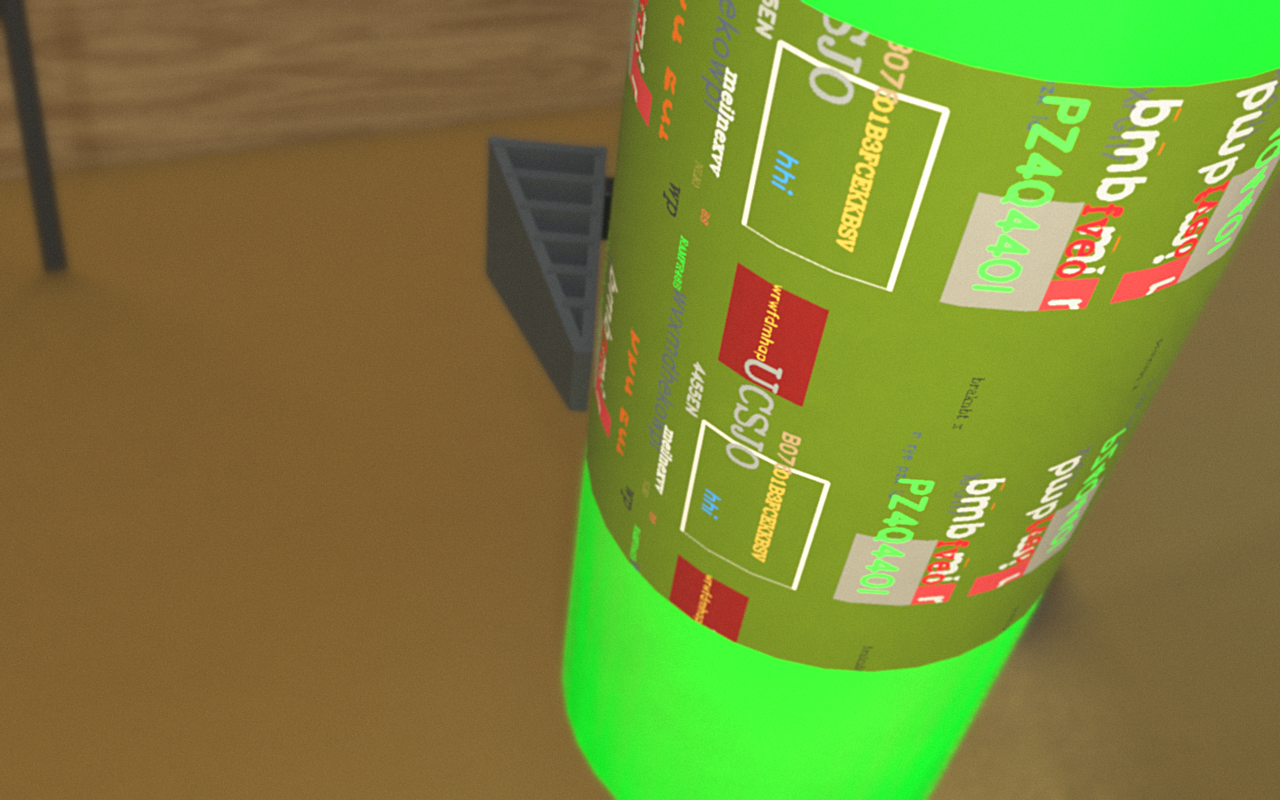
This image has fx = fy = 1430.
What's the camera depth reading for the spot at <687, 173>?
approx. 18 cm
Identify whichever of the spot at <664, 675> and the spot at <642, 25> lies farther from the camera.
the spot at <664, 675>
From this vantage point, how far off is the spot at <734, 697>?
approx. 24 cm
The spot at <1019, 413> or the spot at <589, 648>: which one is farther away from the camera?
the spot at <589, 648>
the depth at the spot at <819, 745>?
approx. 25 cm
Measure the straight-line distance from the spot at <734, 697> to the spot at <1019, 413>.
approx. 8 cm
